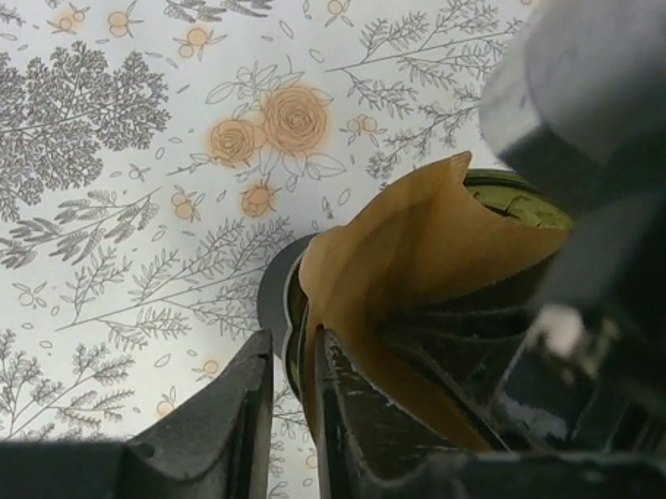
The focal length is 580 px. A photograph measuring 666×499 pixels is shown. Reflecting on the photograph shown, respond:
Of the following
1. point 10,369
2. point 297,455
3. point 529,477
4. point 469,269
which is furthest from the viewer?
point 297,455

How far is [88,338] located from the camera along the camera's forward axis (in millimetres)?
334

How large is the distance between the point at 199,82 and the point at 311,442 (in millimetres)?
236

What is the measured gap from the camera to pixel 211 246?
35.1cm

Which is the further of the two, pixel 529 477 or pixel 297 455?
pixel 297 455

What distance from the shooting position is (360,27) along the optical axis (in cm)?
37.3

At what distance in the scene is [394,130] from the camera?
1.235 ft

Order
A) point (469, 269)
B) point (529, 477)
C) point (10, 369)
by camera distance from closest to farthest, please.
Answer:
point (529, 477) < point (469, 269) < point (10, 369)

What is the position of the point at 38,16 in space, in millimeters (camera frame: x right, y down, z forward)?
(-174, -138, 331)

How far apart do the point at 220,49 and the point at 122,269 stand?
14.8 cm

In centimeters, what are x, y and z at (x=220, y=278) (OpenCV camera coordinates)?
(-7.0, 1.8, 35.2)

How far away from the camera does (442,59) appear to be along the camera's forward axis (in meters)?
0.384

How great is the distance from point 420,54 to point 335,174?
0.098 meters

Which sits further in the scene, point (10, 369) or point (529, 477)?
point (10, 369)

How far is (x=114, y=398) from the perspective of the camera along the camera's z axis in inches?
13.28

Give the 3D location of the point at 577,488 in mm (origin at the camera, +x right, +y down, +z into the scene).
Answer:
(14, 13, 33)

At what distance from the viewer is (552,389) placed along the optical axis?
0.282 feet

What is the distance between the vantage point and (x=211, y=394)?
98 mm

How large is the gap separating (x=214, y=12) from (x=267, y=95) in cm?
6.0

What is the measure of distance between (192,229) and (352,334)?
0.199 metres

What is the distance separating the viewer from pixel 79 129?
0.335 metres

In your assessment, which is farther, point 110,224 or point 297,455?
point 297,455
